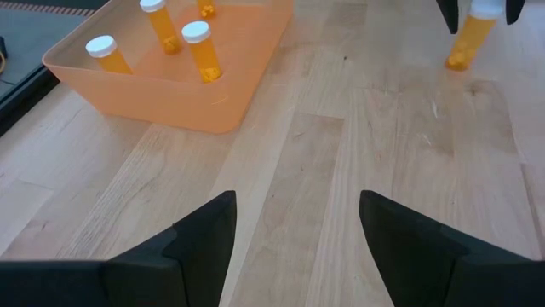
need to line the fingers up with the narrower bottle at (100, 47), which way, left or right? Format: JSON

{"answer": "left"}

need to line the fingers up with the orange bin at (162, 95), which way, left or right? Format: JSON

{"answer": "left"}

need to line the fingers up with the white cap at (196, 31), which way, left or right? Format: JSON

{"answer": "left"}

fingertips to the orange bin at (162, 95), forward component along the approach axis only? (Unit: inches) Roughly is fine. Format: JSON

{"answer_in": 5}

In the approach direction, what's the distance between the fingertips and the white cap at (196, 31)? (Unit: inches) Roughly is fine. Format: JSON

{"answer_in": 7}

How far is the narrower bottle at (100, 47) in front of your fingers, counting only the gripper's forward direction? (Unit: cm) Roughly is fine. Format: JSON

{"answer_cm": 18}

